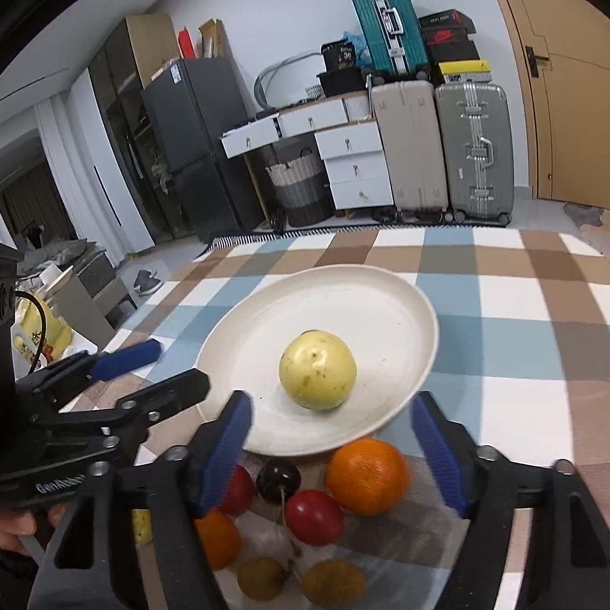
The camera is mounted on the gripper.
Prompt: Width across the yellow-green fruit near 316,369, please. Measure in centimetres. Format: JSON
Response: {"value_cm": 5.3}

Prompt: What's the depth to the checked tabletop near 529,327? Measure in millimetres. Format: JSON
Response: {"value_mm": 212}

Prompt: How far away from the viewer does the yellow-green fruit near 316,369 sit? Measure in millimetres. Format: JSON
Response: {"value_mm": 183}

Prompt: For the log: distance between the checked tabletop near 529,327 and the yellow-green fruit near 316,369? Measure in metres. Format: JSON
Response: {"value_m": 0.189}

